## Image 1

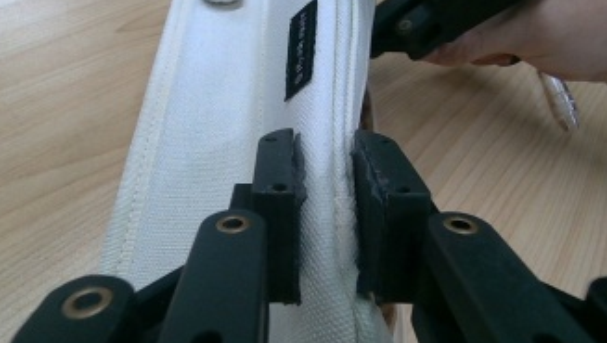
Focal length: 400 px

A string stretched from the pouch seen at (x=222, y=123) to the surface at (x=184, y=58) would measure 4.6 cm.
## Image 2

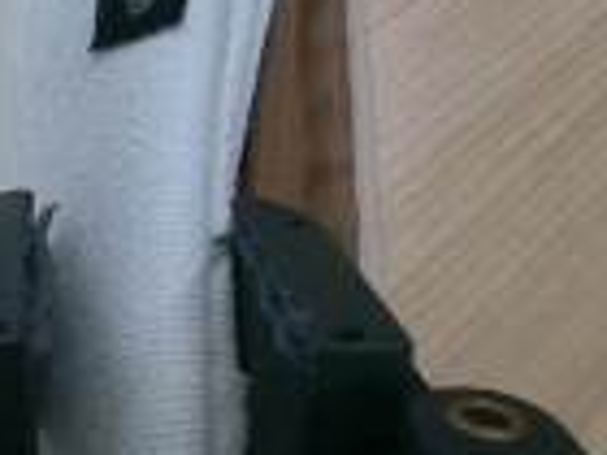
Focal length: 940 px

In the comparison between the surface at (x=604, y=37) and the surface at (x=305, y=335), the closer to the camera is the surface at (x=305, y=335).
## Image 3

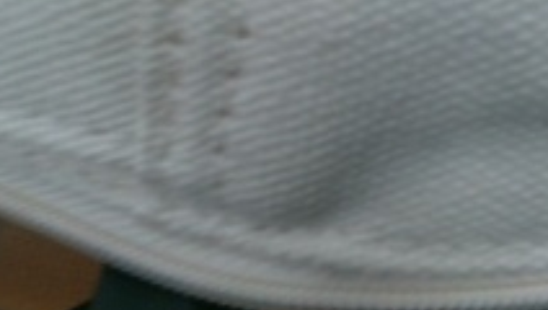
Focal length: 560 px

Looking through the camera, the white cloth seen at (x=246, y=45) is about 4.7 cm away.
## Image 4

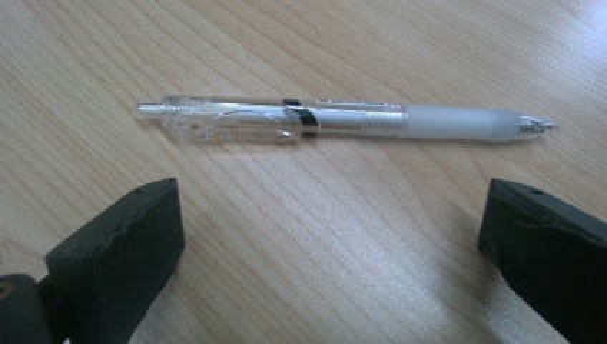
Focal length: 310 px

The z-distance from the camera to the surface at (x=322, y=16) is 14.5 cm.
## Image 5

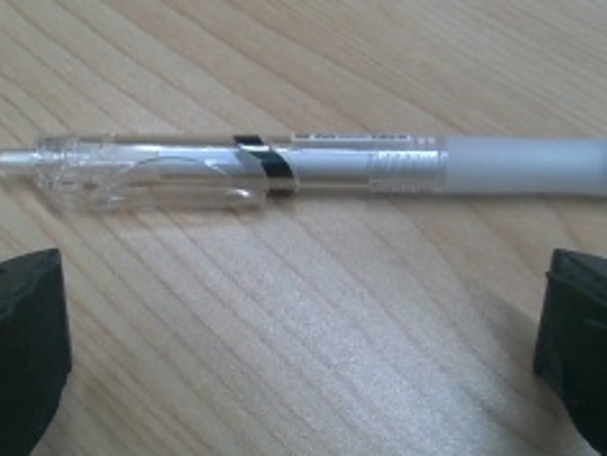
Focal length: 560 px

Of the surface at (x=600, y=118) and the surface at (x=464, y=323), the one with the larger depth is the surface at (x=600, y=118).
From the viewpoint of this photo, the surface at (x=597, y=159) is 11.5 cm away.
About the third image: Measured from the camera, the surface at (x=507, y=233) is 5.8 cm away.
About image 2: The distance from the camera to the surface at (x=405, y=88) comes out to 17.3 cm.
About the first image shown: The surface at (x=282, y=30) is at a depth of 19.5 cm.
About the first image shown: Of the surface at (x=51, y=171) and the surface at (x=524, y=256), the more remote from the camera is the surface at (x=524, y=256).
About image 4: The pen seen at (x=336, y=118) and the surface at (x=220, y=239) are 5.6 cm apart.
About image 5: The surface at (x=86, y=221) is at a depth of 11.8 cm.
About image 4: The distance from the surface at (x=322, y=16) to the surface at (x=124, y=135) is 10.0 cm.
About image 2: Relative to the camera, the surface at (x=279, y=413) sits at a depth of 8.7 cm.
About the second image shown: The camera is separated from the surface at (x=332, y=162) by 16.2 cm.
